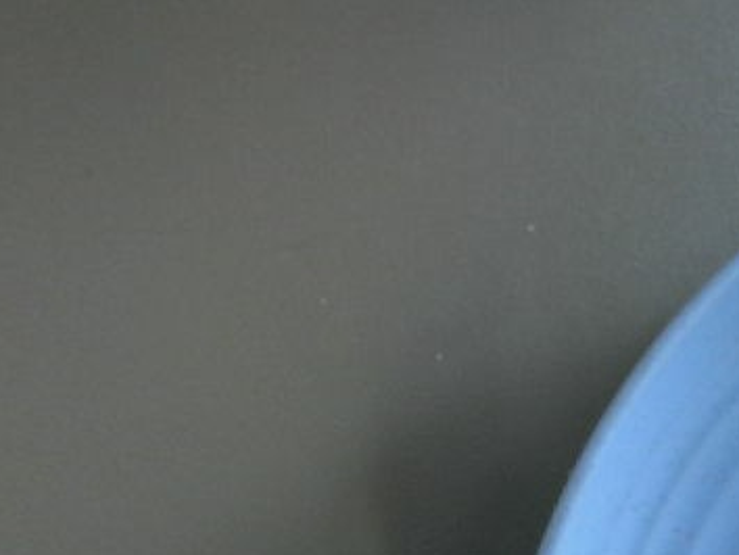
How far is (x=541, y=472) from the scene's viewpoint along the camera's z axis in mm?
169

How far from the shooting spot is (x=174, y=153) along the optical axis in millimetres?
177

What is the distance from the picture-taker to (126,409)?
0.170m

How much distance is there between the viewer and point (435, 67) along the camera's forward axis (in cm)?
18.1

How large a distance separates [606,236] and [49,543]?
0.111 meters

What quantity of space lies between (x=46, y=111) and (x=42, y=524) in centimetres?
7.2

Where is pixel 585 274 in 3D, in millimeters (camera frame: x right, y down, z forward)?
(39, -1, 175)

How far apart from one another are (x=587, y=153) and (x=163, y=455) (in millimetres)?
93

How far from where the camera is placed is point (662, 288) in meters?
0.175

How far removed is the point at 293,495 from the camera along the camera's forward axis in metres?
0.168

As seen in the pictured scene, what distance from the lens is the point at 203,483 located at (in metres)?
0.168

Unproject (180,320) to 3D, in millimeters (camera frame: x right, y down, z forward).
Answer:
(-33, 8, 172)

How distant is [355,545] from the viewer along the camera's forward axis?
0.166 metres

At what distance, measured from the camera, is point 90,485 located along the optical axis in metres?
0.167

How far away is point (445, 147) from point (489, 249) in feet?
0.067

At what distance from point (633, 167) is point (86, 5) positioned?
10.4cm

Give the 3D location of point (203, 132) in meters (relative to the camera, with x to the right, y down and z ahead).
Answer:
(-0.030, -0.026, 0.178)

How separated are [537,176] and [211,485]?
0.263ft
